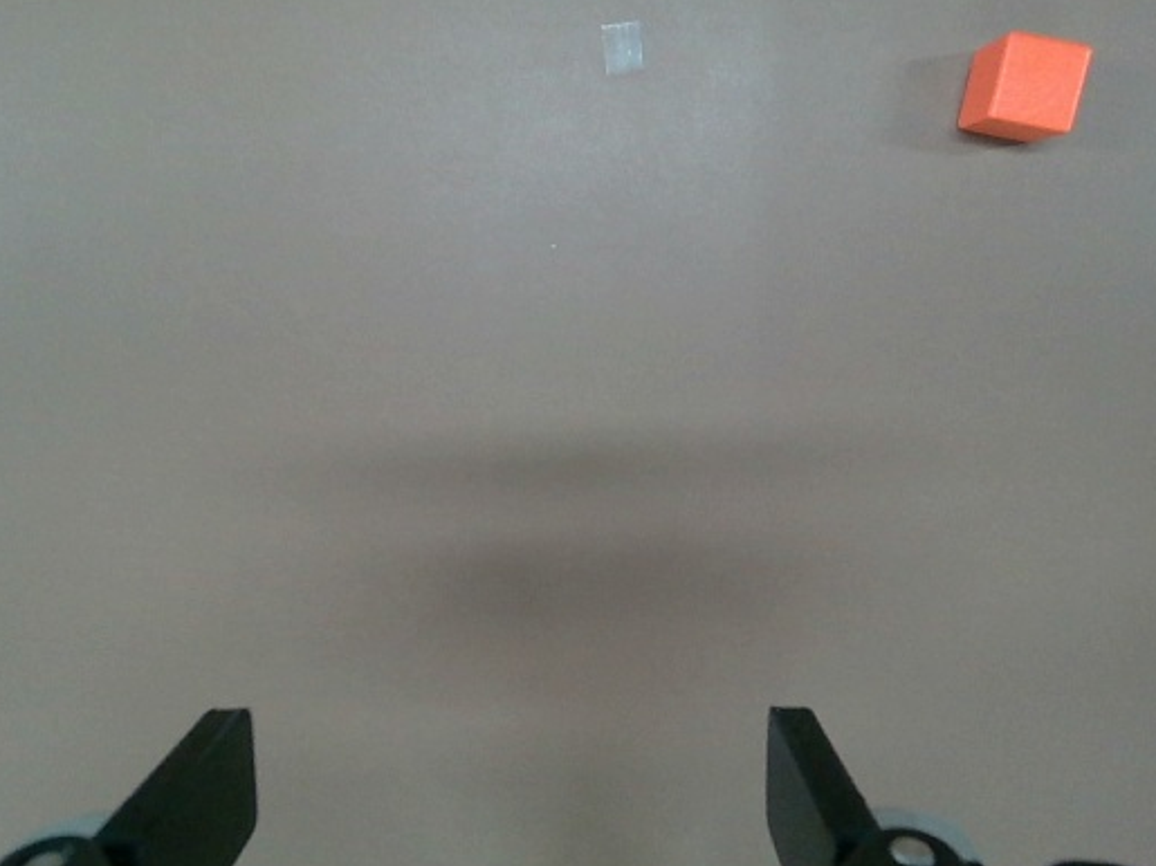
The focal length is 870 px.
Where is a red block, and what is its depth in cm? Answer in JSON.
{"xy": [1026, 79], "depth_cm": 49.9}
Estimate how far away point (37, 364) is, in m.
0.597
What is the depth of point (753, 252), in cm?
56.7
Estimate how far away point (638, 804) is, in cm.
64.2
